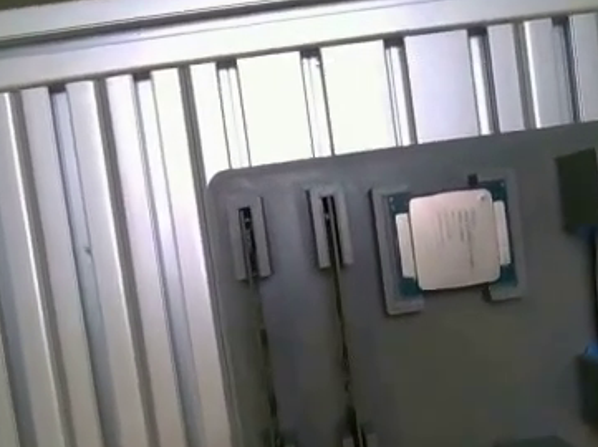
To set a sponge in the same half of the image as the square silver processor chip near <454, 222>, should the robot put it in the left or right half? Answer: right
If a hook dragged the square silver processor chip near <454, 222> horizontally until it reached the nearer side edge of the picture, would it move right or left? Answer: right
